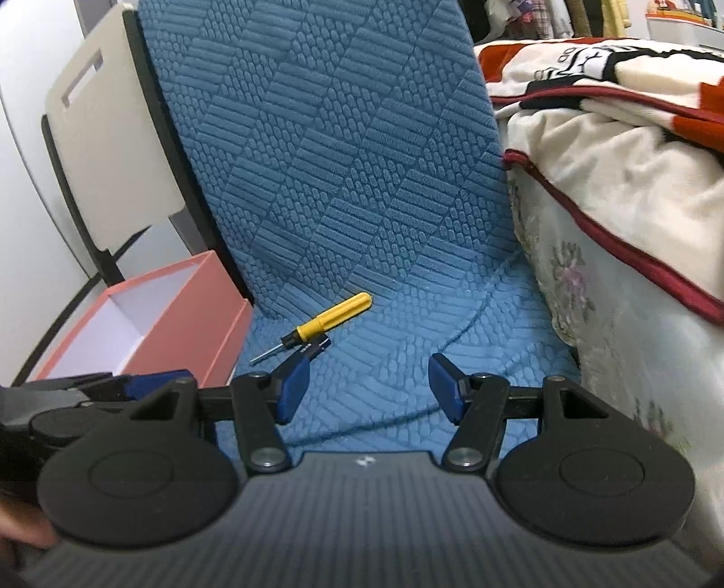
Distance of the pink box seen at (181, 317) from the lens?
The camera is 11.9 inches from the pink box seen at (181, 317).
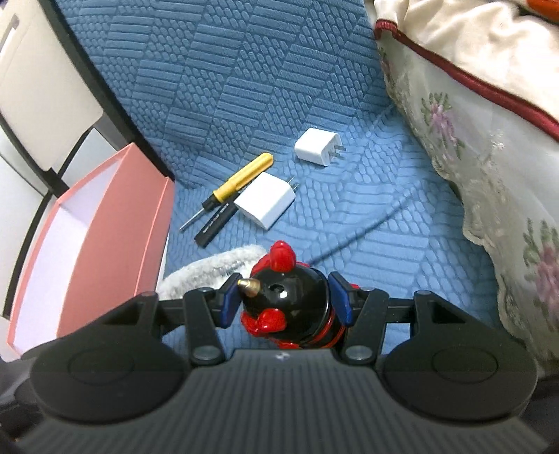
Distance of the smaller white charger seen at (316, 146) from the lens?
The camera is 11.5 inches from the smaller white charger seen at (316, 146).
